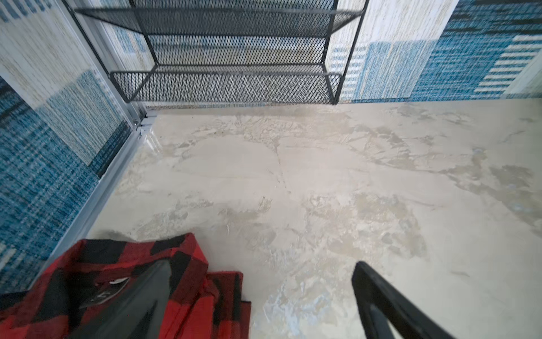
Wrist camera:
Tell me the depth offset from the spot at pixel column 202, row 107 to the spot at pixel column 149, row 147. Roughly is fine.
about -8 cm

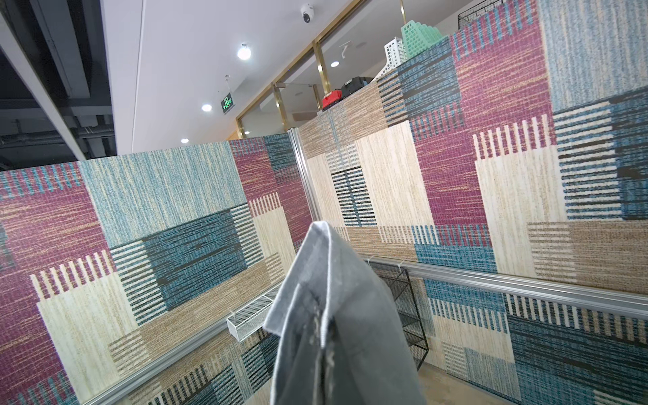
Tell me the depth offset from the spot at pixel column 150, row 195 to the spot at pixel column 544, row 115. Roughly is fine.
about -20 cm

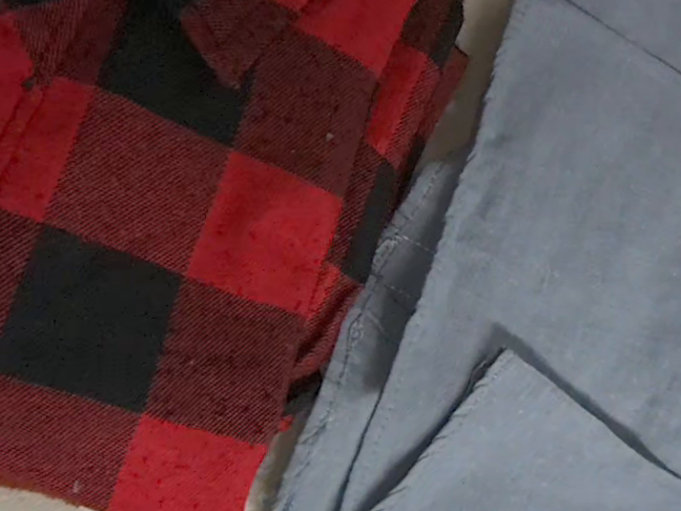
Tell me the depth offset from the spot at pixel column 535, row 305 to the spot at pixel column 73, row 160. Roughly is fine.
about -5 cm

